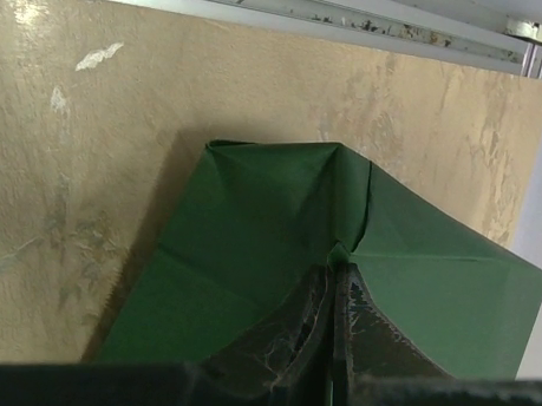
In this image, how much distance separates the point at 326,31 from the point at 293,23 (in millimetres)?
22

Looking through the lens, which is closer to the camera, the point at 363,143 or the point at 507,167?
the point at 363,143

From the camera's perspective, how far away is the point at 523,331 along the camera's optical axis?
225 mm

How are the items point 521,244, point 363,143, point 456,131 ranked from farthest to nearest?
point 521,244
point 456,131
point 363,143

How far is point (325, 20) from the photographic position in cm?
24.7

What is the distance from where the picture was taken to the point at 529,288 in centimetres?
22.1

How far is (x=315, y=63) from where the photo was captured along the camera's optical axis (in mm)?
216

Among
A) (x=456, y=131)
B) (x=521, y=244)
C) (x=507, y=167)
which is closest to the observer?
(x=456, y=131)

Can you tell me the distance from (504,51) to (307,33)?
0.752 ft

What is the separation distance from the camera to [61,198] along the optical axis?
16.5 centimetres

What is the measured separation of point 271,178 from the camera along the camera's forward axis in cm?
17.8

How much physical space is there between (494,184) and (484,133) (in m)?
0.063

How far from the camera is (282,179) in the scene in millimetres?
177

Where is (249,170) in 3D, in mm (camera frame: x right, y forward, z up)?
(-7, 181, 11)

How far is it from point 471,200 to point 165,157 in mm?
271

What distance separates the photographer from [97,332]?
0.620 feet

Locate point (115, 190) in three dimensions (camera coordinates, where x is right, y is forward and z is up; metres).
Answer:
(-0.049, 0.175, 0.004)

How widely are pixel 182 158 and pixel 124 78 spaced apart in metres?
0.035

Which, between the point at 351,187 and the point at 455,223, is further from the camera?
the point at 455,223

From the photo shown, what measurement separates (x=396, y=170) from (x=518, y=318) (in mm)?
106

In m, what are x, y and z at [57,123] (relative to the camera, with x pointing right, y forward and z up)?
(-0.060, 0.156, 0.023)

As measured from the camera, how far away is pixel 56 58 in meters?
0.150

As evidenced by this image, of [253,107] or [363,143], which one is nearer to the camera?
[253,107]
